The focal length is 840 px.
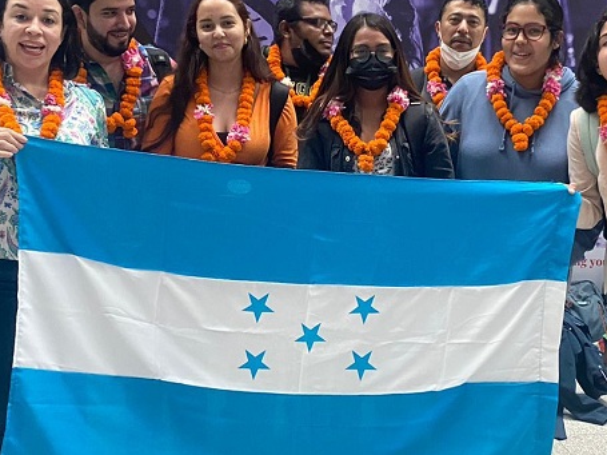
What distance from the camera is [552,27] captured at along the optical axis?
2.35m

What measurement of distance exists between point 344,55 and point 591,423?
202 centimetres

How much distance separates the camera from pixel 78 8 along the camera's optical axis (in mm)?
2445

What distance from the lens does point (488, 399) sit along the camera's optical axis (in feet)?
7.16

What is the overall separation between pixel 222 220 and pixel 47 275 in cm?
42

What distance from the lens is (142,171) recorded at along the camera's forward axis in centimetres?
213

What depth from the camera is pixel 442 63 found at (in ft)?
10.4

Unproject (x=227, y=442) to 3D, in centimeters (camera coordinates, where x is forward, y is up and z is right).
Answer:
(214, -53, -18)

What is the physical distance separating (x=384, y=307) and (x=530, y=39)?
879 mm

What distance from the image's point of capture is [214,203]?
85.0 inches

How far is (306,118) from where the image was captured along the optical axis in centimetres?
239

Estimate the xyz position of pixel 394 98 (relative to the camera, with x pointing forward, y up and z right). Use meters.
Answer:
(2.31, 0.36, 0.25)

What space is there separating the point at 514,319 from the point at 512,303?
4 cm

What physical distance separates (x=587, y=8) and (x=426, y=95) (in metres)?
2.17

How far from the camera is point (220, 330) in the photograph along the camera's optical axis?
85.1 inches

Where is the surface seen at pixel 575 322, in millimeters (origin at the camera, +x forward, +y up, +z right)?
(3459, -401, 1145)

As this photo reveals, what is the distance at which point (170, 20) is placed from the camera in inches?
164

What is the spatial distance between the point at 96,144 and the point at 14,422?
693mm
